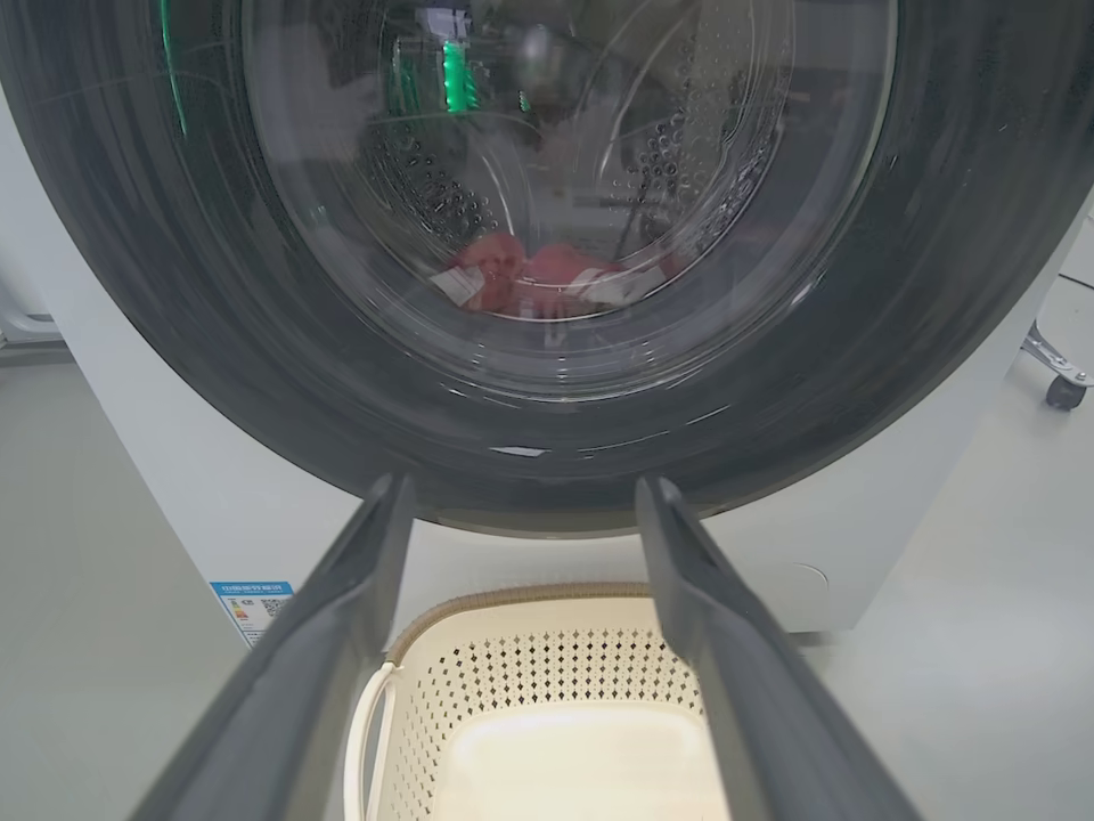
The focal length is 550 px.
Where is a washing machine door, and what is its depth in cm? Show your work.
Position in the image: (148, 284)
Endpoints: (90, 266), (1038, 266)
Size in the image = 1038 - 90 = 948 px
Real size: about 44.4 cm
Depth = focal length * real size / size in the image = 550 * 44.4 / 948 = 25.8 cm
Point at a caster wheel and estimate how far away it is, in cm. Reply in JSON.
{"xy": [1061, 387], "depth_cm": 85.0}
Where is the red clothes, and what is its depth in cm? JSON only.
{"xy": [537, 279], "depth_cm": 38.3}
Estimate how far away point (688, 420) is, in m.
0.321
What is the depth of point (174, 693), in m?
0.506
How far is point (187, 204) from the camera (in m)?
0.251
